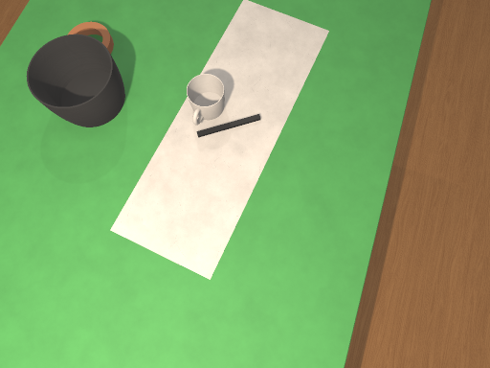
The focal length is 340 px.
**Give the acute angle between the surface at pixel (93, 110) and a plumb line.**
~3 deg

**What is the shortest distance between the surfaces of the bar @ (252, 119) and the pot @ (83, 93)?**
~0.19m

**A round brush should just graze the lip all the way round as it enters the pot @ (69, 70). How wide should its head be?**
~0.18m

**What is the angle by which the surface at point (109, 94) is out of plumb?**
~2 deg

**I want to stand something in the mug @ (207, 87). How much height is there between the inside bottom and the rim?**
~0.07m

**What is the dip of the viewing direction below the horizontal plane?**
~74 deg

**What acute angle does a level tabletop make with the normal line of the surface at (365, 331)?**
~90 deg

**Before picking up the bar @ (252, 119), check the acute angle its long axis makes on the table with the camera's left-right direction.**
~17 deg

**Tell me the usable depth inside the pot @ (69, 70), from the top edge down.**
~0.11m

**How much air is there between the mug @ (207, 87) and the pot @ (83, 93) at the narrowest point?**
~0.15m

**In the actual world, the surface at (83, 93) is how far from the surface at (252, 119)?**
~0.42m

